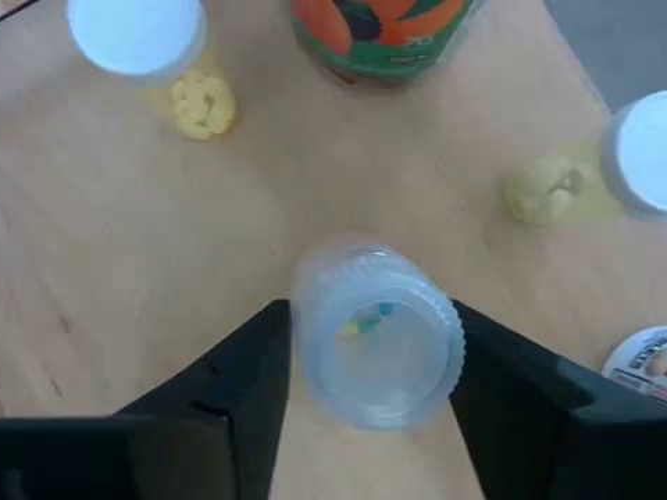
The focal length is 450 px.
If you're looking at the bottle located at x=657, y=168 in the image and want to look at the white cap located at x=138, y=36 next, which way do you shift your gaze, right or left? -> Left
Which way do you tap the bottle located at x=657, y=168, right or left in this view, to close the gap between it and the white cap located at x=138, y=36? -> Left
